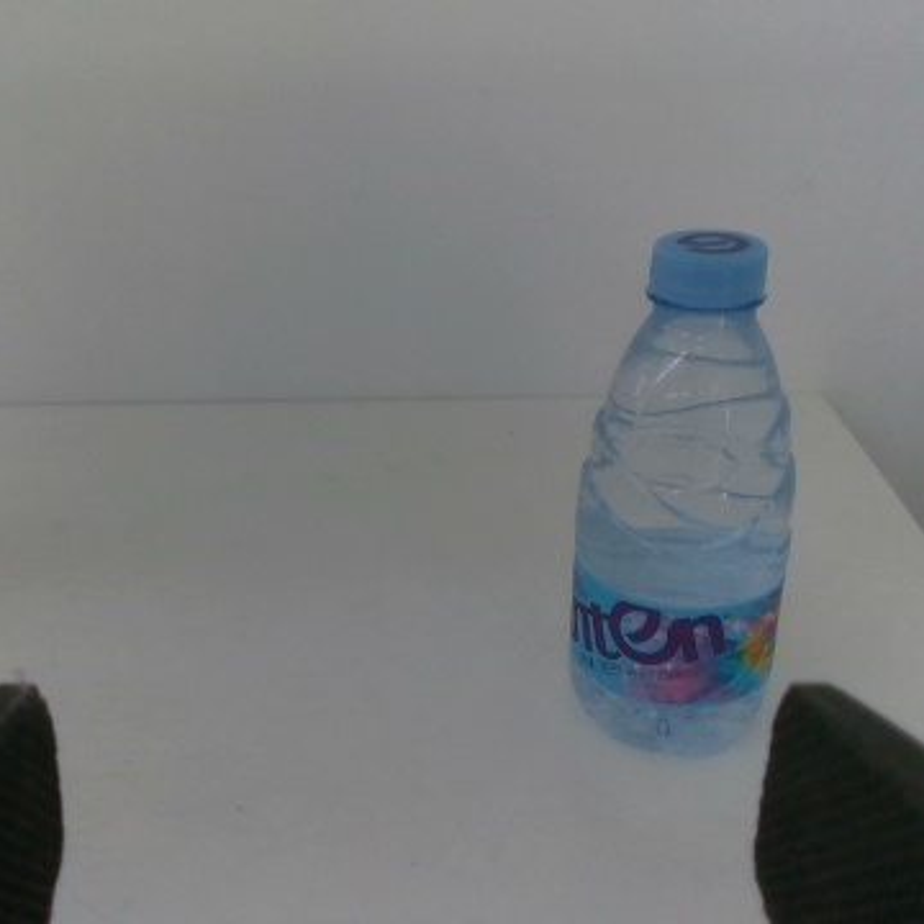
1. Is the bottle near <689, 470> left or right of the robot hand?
right
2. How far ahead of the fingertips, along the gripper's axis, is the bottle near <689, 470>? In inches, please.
8.3 inches
